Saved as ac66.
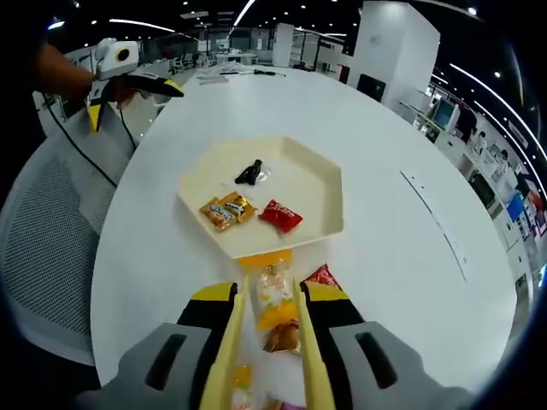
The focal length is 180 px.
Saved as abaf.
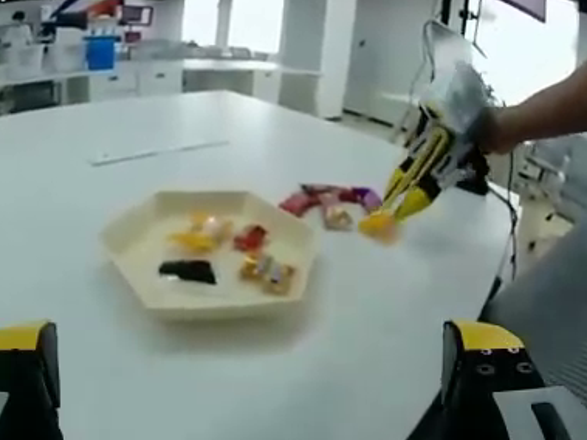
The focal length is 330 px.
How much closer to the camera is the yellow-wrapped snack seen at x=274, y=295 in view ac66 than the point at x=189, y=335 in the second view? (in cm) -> 9.9
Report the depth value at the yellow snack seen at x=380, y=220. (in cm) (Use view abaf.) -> 42.3
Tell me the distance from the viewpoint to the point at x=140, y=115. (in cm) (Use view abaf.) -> 82.1
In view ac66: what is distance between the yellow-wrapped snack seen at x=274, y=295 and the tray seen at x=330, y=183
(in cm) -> 17.2
